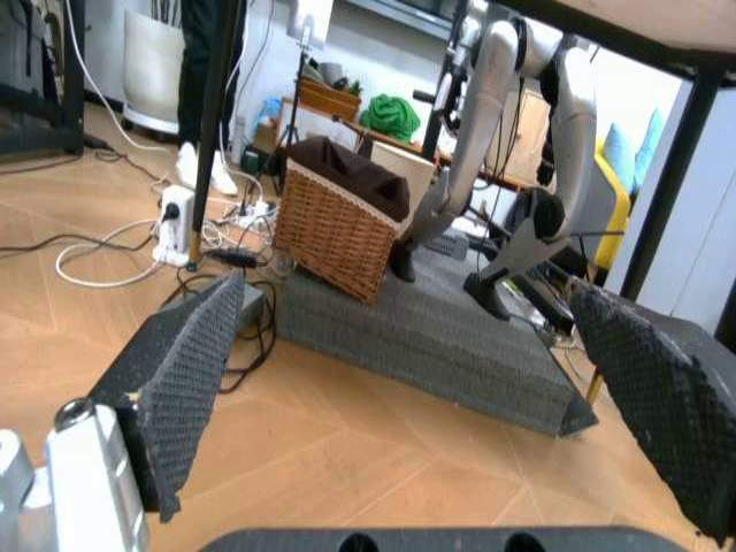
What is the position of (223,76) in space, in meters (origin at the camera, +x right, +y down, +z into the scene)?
(-0.350, -0.371, 0.919)

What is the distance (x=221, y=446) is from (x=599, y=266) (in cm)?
206.7

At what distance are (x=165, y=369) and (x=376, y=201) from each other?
84.4cm

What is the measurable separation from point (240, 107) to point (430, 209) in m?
1.90

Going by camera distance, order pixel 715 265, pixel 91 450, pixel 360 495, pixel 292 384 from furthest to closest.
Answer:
pixel 715 265 → pixel 292 384 → pixel 360 495 → pixel 91 450

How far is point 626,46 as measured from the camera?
2.951 feet

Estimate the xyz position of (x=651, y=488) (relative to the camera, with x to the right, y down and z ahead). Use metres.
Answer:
(0.703, 0.390, 0.902)

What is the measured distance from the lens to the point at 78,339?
0.73m

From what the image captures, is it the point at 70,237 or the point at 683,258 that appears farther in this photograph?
the point at 683,258

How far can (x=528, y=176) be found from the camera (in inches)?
89.75

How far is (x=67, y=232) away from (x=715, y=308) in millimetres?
2114

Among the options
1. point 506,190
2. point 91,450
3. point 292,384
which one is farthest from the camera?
point 506,190

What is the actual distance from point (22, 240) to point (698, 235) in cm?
220.7

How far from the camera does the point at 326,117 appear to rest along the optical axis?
2.16m

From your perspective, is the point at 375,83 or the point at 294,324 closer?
the point at 294,324

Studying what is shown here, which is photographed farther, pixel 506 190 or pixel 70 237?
pixel 506 190

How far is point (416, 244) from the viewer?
118.2cm

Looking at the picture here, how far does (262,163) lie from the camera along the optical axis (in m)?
2.28

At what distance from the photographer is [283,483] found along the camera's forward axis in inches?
24.04

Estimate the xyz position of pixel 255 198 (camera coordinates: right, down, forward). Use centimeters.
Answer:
(-53.9, -28.9, 184.1)

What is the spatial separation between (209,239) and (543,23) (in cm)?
109.3

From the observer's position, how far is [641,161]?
7.228ft

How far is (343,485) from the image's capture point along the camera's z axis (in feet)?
2.11
